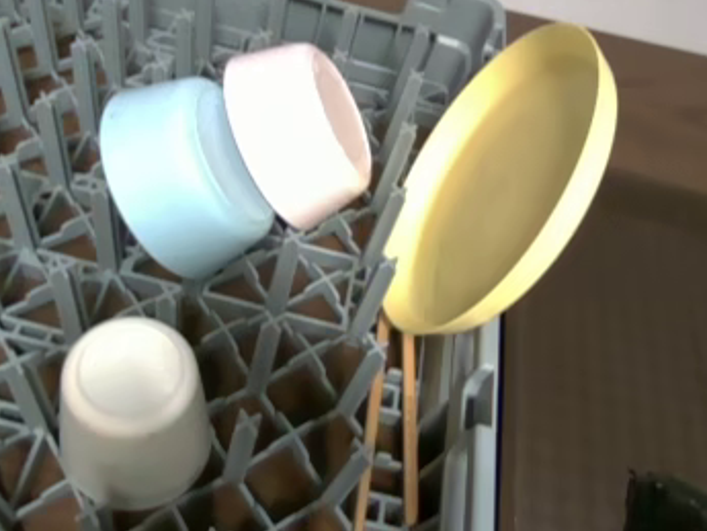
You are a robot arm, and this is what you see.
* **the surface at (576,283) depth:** 50.6 cm.
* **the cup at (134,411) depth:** 27.1 cm.
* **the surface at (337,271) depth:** 44.2 cm.
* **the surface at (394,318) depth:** 39.4 cm.
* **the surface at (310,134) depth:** 38.0 cm.
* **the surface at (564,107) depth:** 36.3 cm.
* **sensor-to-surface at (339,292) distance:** 44.6 cm.
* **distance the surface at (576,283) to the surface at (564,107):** 18.1 cm.
